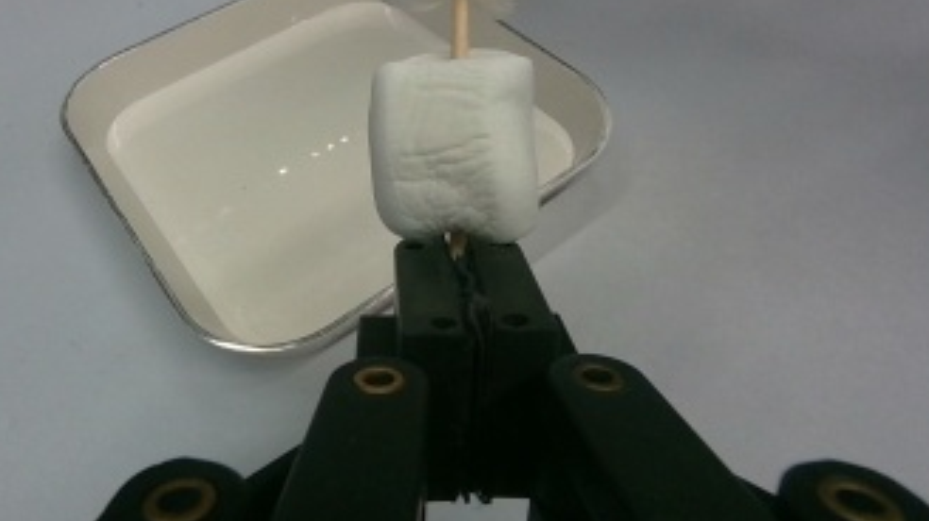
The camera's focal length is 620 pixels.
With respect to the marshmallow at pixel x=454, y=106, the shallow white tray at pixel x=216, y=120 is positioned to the left in the frame.
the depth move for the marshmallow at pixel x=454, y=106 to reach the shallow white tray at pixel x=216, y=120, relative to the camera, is farther
